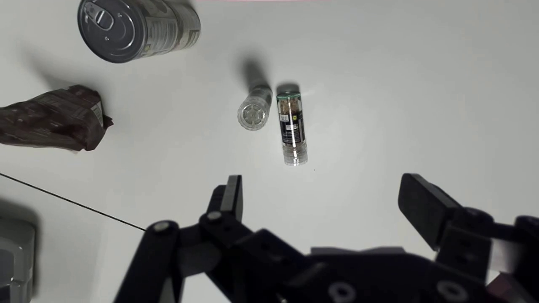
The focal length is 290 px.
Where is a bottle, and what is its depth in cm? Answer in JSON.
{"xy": [289, 98], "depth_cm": 49.6}
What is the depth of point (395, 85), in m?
0.506
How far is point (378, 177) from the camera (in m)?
0.579
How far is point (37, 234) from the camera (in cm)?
73.1
